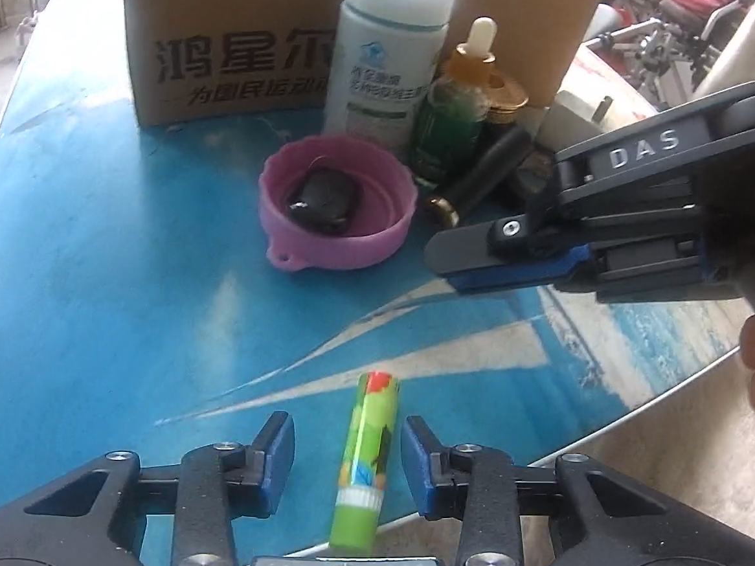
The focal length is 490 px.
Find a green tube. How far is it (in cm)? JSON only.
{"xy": [367, 463], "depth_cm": 14.4}
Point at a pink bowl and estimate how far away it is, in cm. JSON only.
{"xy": [346, 252], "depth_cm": 19.2}
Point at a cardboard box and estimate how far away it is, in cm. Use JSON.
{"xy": [230, 54], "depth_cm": 22.4}
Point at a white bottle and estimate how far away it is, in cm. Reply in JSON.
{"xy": [392, 47], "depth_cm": 18.6}
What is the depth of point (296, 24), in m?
0.221
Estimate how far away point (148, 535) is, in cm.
13.7
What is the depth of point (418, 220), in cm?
23.5
